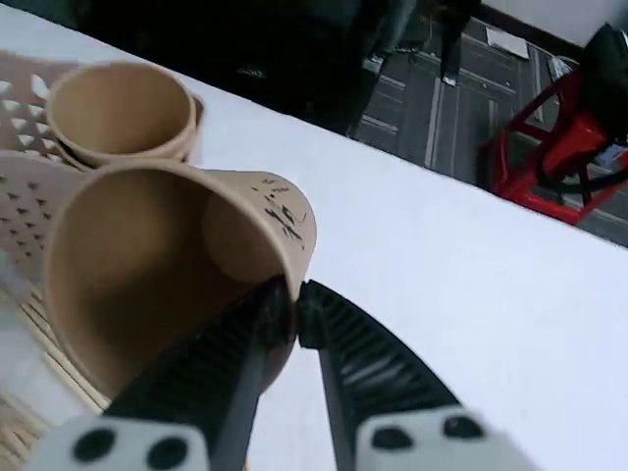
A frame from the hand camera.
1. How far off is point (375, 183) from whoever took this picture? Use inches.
Approx. 19.4 in.
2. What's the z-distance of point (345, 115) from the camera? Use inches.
Approx. 32.4 in.
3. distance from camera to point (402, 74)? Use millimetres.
Approx. 1679 mm.
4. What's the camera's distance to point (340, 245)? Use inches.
Approx. 17.4 in.
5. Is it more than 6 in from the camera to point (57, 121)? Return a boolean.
True
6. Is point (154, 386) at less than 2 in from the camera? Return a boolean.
False
